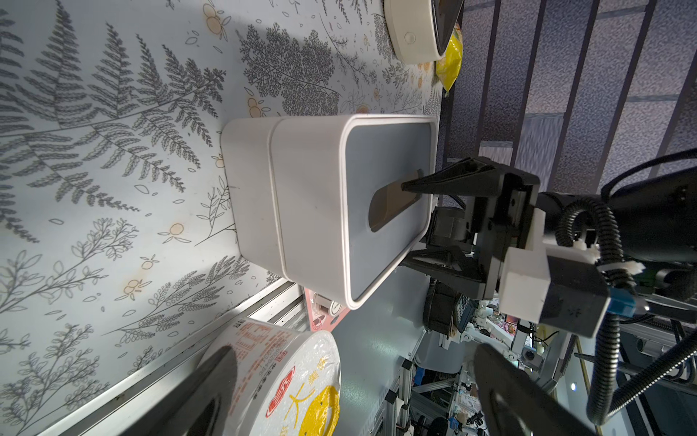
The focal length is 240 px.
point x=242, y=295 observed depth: 0.23 meters
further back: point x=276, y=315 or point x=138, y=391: point x=276, y=315
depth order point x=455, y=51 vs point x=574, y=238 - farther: point x=455, y=51
